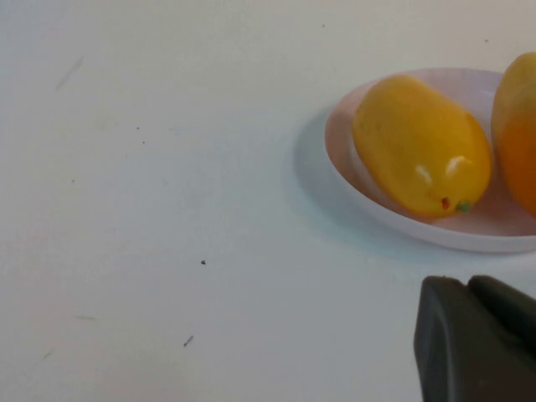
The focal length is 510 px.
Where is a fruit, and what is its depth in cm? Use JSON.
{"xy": [423, 148], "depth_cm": 27.3}
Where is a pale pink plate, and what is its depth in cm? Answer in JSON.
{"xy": [496, 226], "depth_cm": 29.4}
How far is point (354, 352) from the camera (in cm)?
24.0
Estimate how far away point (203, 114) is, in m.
0.40
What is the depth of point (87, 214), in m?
0.32
